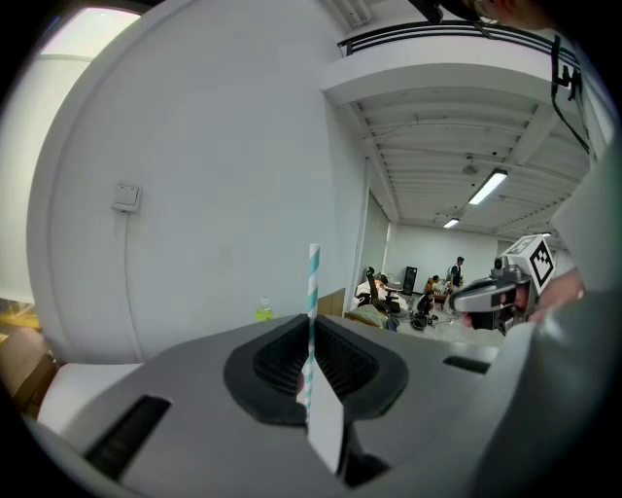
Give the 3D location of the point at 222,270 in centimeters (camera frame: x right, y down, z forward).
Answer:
(-35.7, 9.5, 52.8)

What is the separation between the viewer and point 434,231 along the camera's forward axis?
4670 mm

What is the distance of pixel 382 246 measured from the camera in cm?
447.4

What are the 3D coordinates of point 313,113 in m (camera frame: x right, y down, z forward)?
(0.012, -0.929, 0.807)

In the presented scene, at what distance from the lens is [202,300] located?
1.533 ft

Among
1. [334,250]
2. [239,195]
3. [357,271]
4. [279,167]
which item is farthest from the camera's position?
[357,271]

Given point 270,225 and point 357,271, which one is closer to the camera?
point 270,225

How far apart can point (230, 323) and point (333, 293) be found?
1.00 m

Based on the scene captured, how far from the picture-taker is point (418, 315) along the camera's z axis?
282.1 centimetres

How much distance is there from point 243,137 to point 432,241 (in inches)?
255.64

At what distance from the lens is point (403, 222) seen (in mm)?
5281

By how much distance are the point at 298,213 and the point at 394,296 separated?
2.96 meters

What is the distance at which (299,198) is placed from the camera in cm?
84.2

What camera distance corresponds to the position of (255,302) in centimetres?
67.3

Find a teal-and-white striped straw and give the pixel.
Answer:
(314,283)

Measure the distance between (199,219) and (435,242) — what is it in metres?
6.65

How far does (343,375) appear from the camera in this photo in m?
0.06

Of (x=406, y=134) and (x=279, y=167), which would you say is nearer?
(x=279, y=167)
